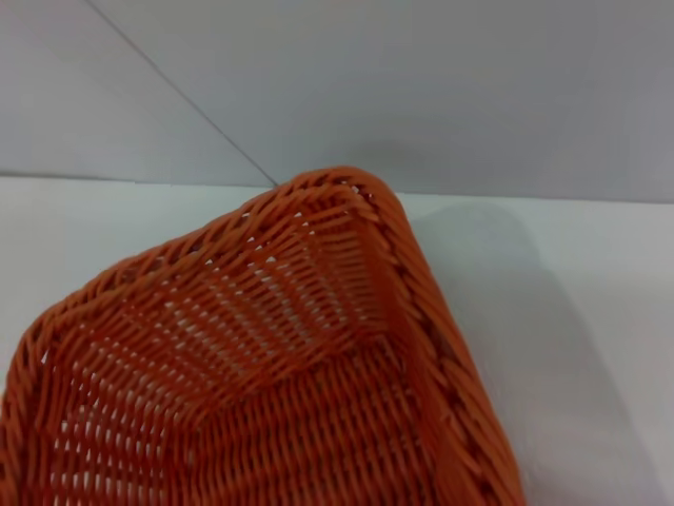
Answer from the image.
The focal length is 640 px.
Distance between point <344, 329> and the orange basket at pixel <263, 369> please
Roughly 56 millimeters.
For my depth test, please say which of the orange basket at pixel <263, 369> and point <594, 354> is the farther object.
I'd go with the orange basket at pixel <263, 369>.
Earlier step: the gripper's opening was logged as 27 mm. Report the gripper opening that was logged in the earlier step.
27 mm
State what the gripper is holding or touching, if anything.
No gripper is visible in the photo, and nothing is seen being held.
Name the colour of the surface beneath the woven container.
White
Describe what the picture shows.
An empty orange woven basket sits on a white surface in front of a plain pale grey wall.
Say how far point <594, 354> is from point <334, 233>.
I'd say 137 millimeters.
